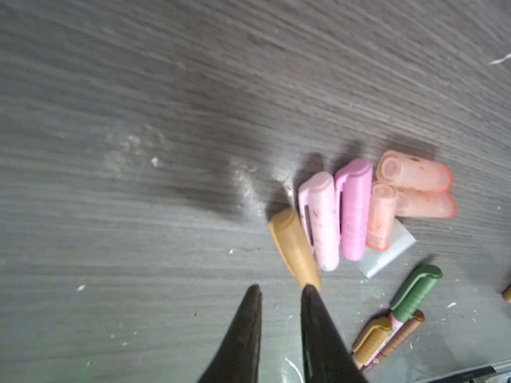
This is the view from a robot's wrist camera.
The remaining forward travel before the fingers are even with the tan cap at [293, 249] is 0.7 in.
